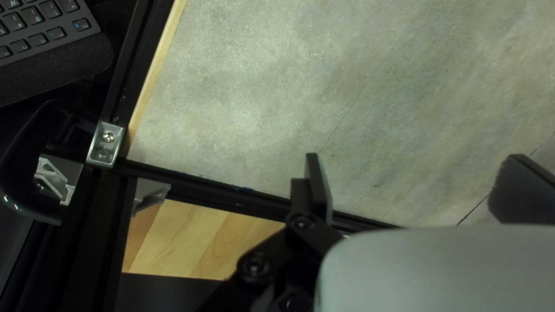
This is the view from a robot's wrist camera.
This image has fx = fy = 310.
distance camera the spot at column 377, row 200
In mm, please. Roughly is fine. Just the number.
401
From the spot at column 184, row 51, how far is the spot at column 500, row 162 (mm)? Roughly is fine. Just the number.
426
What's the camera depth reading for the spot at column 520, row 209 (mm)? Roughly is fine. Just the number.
133
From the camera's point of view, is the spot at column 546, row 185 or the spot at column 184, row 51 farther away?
spot at column 184, row 51
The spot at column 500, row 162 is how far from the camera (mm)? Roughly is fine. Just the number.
422
